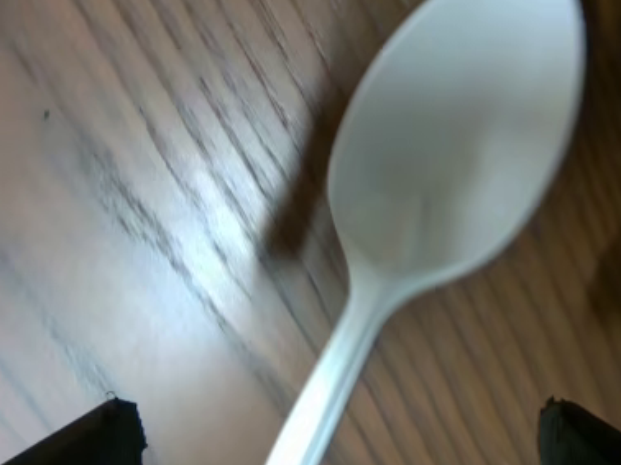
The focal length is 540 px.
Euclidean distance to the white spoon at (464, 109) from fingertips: 6.2 cm.
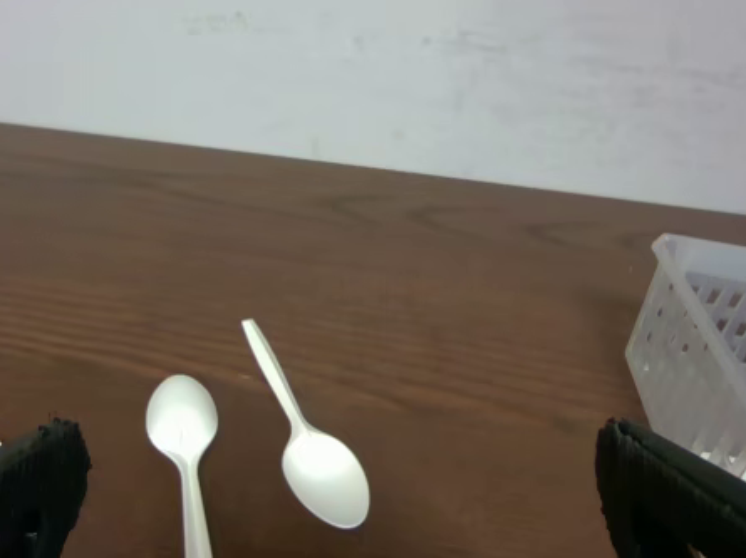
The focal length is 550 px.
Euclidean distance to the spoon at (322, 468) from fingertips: 18.8 cm.
